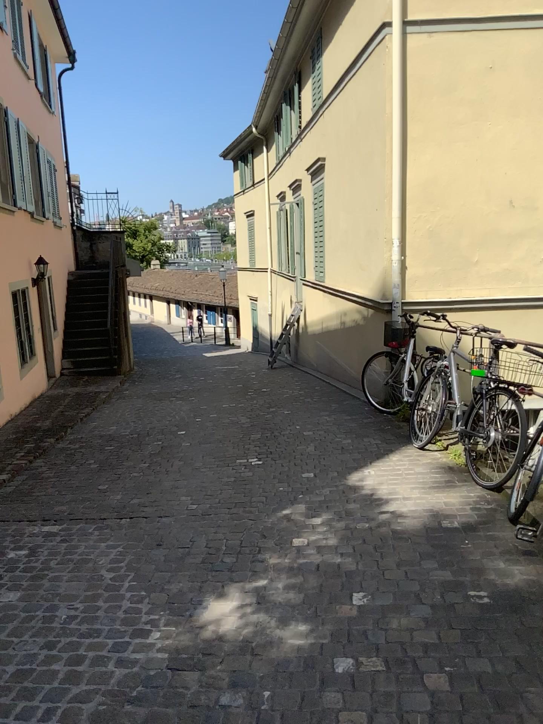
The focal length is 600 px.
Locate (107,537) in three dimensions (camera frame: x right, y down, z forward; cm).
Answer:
(-100, 108, 366)

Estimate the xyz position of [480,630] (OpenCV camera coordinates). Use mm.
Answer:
(843, 1096, 2439)

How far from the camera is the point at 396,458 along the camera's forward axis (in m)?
4.98

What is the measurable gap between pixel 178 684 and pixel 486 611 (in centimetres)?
132

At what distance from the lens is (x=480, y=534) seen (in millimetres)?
3350

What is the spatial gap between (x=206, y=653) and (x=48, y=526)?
1.94m

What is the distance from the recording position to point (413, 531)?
3445 millimetres

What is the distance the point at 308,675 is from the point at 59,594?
1.39 meters

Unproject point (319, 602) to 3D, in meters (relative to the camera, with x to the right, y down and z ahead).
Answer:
(0.21, 1.10, 2.74)

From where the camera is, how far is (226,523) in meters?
3.77

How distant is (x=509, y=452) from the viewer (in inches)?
173

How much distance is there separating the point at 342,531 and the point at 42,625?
167cm

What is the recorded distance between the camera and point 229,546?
342 centimetres

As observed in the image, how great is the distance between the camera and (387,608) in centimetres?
265

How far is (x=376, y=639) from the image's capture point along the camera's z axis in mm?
2422

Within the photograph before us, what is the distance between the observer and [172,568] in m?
3.17
